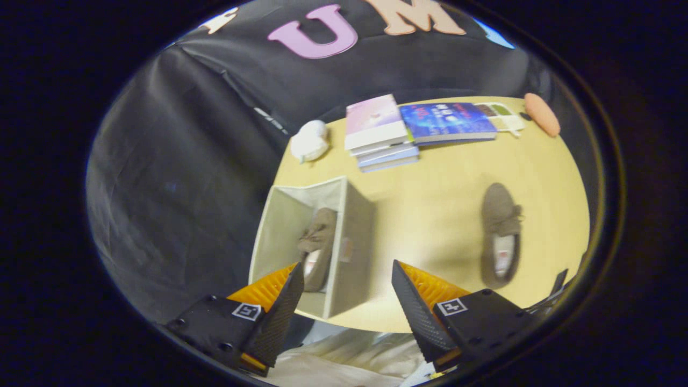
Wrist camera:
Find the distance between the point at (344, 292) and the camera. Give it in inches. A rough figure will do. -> Roughly 10 inches.
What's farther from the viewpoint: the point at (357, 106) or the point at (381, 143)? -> The point at (357, 106) lies farther out.
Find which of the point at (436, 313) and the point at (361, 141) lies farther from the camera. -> My answer is the point at (361, 141).
